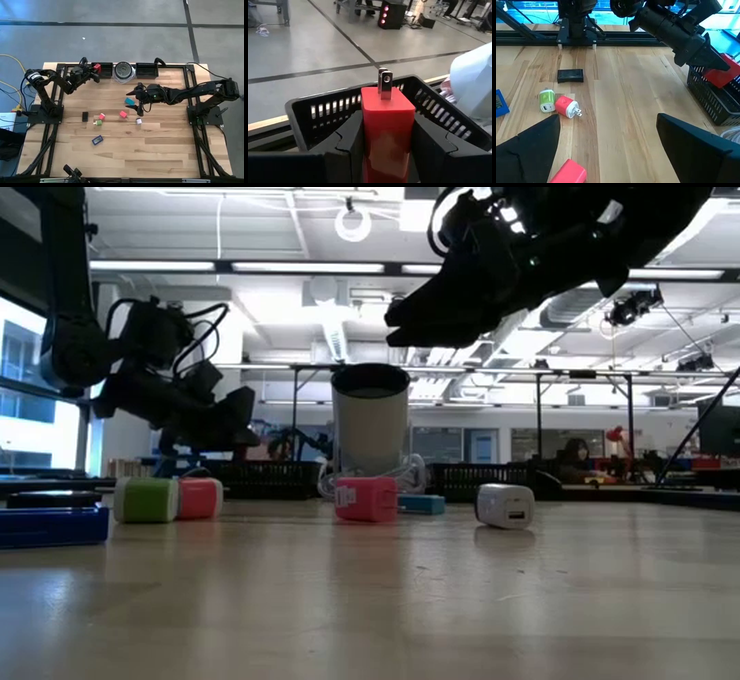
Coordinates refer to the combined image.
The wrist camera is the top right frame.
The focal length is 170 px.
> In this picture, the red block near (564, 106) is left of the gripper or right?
left
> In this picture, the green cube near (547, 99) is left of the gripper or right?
left
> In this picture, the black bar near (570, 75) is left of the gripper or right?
left
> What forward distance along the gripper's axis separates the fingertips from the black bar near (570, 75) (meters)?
0.282 meters
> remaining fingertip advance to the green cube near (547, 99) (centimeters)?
18.7 centimeters
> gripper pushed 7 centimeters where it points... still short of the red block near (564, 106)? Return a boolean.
true
